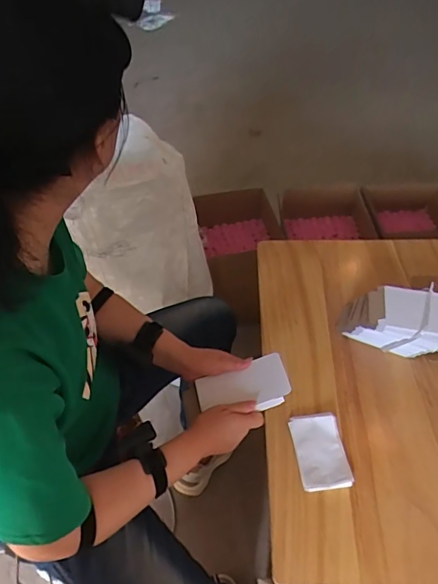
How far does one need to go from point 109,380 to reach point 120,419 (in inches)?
7.31

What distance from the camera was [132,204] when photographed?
104.6 centimetres

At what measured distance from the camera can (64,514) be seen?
528 millimetres

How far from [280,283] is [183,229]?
0.905 feet

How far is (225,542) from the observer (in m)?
1.26

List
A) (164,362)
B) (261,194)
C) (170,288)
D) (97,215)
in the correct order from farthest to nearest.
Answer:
(261,194), (170,288), (97,215), (164,362)

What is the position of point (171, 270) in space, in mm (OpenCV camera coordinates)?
(-128, -59, 1239)

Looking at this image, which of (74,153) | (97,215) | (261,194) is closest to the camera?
(74,153)

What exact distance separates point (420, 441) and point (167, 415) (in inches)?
30.74

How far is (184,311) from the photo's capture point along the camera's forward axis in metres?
1.08

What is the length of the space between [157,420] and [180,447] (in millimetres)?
706

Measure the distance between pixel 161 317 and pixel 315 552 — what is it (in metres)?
0.59

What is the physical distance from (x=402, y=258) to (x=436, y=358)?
0.29 metres

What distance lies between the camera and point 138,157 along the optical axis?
1.29 meters

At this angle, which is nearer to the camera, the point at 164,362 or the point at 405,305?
the point at 164,362

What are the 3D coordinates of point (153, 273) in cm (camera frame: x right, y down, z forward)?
(-17.3, -5.0, 121.6)

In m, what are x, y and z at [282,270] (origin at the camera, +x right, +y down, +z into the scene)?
(0.157, -0.053, 1.144)

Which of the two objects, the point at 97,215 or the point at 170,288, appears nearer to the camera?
the point at 97,215

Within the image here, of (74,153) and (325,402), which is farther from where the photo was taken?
(325,402)

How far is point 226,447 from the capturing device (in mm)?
733

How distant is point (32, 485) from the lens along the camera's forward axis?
490 mm

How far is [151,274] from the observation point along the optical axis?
1214 millimetres

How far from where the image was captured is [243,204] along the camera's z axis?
1.62m
